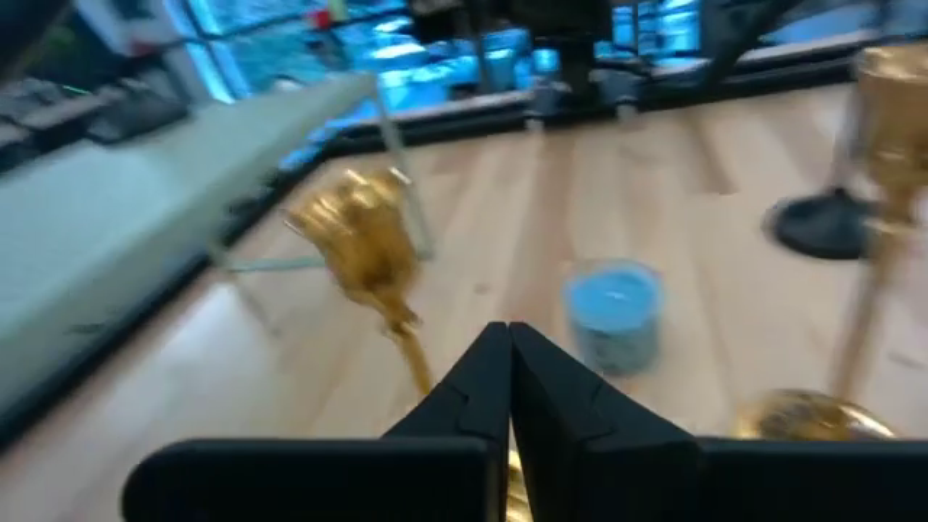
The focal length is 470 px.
Can you tell me how I should move the hand, sideways, vertically and forward or back, to get to the gold candle stick holder at (798, 415) in inches? No need to be exact. Just the number. Positive means right and down and forward.
+5, +3, +3
Along the gripper's forward direction, how far do the fingertips have left to the blue candle in inches? No need to be exact. Just the number.
5
Do I correct left or right to get aligned with the blue candle?
right
